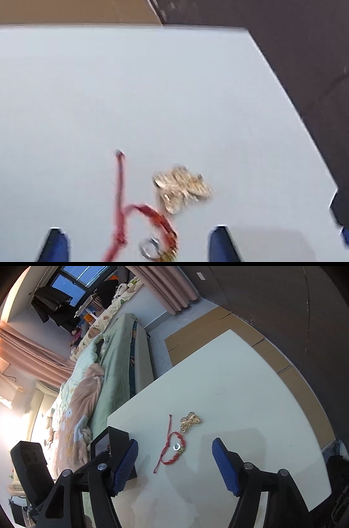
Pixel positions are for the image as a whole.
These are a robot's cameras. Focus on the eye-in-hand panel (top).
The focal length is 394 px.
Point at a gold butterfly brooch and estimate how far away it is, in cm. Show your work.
Pixel: (182, 187)
Edges: (171, 168), (188, 204)
Size in pixels = sqrt((188 - 171)^2 + (204 - 168)^2) = 40 px
True size: about 2.7 cm
Depth = focal length * true size / size in pixels = 394 * 2.7 / 40 = 26.6 cm
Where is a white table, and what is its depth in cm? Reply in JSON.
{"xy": [22, 113], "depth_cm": 24.2}
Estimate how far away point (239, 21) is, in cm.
86.5
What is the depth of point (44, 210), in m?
0.217
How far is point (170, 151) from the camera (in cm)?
27.8
